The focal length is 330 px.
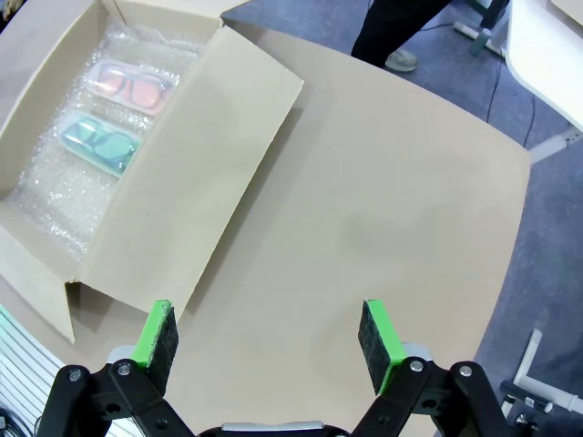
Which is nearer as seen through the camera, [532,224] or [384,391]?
[384,391]

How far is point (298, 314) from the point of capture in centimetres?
38.7

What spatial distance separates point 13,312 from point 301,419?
484 millimetres

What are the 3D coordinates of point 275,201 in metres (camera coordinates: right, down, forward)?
(-0.020, -0.028, 0.408)

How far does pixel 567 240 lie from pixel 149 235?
6.137 ft

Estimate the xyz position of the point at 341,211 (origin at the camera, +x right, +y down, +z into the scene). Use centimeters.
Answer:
(6.1, -1.6, 40.6)

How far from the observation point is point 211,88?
344 mm

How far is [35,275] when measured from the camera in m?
0.311

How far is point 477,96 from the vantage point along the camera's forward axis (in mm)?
1408

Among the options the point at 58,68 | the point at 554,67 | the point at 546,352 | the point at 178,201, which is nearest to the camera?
the point at 178,201

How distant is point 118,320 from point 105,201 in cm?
16.3

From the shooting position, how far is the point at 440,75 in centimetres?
142.7

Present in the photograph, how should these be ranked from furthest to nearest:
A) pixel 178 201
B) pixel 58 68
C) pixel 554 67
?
pixel 554 67 > pixel 58 68 > pixel 178 201

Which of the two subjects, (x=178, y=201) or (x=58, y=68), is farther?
(x=58, y=68)

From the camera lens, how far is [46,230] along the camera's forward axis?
38.0cm

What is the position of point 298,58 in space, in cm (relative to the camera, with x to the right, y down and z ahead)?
(0.9, -24.4, 44.2)

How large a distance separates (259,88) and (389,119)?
0.600 feet

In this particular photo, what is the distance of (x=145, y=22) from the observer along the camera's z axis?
1.310 ft

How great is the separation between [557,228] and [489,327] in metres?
0.656

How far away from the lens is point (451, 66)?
1.437m

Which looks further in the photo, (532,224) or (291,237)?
(532,224)

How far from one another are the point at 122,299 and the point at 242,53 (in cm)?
31.7

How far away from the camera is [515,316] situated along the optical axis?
4.079ft
